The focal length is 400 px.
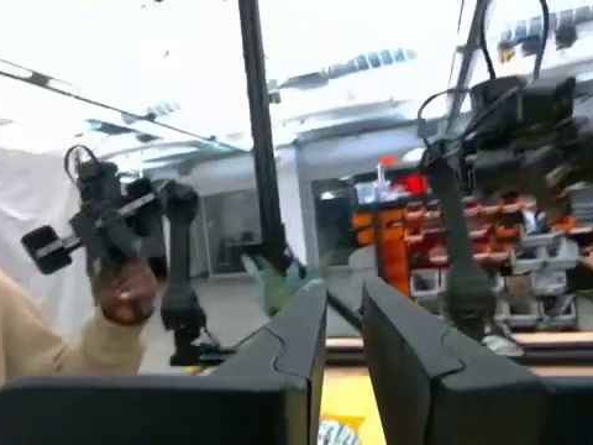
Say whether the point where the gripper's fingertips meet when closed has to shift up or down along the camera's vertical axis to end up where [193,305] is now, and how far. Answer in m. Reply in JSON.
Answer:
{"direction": "down", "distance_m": 0.166}

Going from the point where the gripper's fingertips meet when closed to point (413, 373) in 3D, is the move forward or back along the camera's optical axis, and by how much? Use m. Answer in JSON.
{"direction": "back", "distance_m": 0.041}

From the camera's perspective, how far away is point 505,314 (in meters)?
2.283

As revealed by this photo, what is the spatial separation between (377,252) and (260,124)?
2333 mm

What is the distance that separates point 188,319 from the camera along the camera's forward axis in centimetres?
89.5

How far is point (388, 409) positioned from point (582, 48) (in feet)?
18.395

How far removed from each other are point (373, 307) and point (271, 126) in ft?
2.577

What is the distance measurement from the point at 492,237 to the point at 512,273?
0.750 ft

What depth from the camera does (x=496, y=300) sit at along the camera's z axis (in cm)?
72.1

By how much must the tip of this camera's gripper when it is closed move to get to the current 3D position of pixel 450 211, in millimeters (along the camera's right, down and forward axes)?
(272, -38, 626)

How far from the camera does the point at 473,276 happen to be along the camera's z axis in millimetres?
706

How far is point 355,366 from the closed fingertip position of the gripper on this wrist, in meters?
0.731

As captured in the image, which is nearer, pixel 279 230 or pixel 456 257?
pixel 456 257

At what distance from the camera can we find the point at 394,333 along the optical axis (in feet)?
0.250

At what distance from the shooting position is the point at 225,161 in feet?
17.395

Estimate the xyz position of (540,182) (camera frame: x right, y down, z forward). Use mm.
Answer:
(240, -39, 390)

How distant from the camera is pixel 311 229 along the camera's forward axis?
5.222 metres

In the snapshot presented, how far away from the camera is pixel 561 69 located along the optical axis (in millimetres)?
4454

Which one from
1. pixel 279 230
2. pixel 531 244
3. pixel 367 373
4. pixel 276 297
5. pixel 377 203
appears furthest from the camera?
pixel 377 203

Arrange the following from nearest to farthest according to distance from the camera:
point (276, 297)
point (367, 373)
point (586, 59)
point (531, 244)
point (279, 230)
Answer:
point (276, 297) → point (367, 373) → point (279, 230) → point (531, 244) → point (586, 59)

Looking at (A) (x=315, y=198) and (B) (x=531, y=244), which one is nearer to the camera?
(B) (x=531, y=244)

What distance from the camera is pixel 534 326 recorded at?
221.3 centimetres

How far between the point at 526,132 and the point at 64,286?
8.819 feet

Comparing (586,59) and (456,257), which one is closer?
(456,257)

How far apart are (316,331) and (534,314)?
257.2cm

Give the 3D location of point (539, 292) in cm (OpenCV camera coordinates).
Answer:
(134.5, 38.7, 219.1)

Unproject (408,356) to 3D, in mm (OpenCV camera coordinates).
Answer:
(20, 24, 70)
